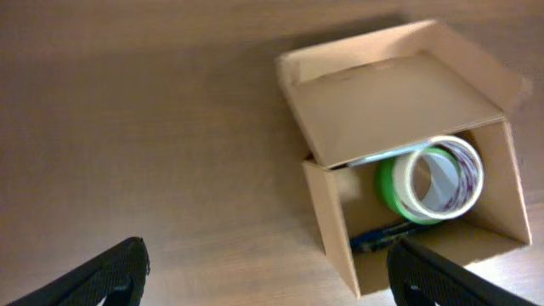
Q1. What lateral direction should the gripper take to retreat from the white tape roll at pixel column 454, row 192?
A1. left

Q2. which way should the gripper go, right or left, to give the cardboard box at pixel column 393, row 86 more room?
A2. left

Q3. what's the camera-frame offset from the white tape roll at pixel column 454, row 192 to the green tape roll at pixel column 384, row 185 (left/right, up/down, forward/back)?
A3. 7.4 cm to the left, 0.6 cm up and 1.6 cm forward

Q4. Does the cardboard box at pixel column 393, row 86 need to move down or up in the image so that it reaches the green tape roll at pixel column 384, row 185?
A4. down

